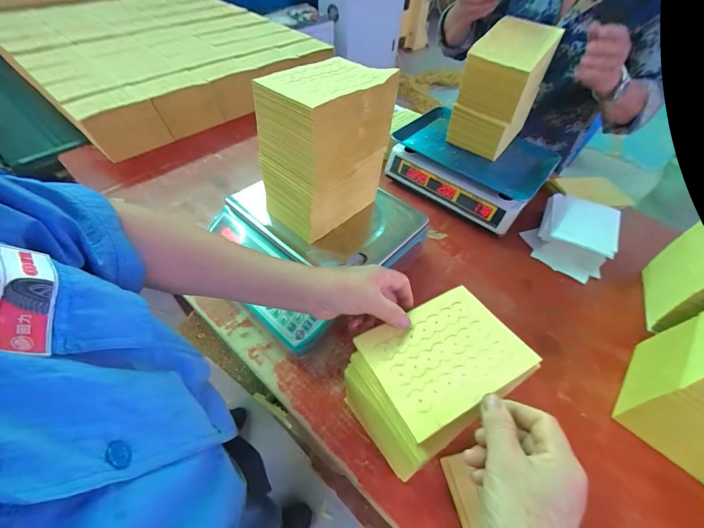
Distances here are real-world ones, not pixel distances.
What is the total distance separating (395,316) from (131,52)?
105.7cm

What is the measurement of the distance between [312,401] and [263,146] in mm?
369

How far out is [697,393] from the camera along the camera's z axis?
1.175ft

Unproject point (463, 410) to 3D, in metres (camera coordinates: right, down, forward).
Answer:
(0.103, 0.135, 0.279)

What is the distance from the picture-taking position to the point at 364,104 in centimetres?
39.4

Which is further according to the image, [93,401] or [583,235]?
[583,235]

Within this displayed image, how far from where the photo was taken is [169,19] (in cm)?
101.1

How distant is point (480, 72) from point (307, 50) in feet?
2.396

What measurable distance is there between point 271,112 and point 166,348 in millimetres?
299

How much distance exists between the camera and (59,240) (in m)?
0.227

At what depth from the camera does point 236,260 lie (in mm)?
326

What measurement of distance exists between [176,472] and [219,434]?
6.0 cm

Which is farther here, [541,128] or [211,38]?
[211,38]

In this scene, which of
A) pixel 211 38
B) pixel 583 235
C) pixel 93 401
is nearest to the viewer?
pixel 93 401

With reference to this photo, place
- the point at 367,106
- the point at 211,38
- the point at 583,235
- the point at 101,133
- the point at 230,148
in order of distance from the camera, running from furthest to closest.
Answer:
the point at 211,38 → the point at 230,148 → the point at 101,133 → the point at 583,235 → the point at 367,106

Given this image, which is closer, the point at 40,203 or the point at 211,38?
the point at 40,203

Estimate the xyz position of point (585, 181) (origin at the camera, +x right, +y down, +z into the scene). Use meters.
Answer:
(0.621, -0.220, 0.805)

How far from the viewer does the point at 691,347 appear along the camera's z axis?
40.3 centimetres

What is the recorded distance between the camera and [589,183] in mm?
802

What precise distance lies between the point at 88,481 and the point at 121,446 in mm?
27

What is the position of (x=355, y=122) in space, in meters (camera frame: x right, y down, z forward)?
(0.005, -0.187, 0.400)

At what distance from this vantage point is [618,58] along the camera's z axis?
581 mm

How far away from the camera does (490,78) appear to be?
0.564 m
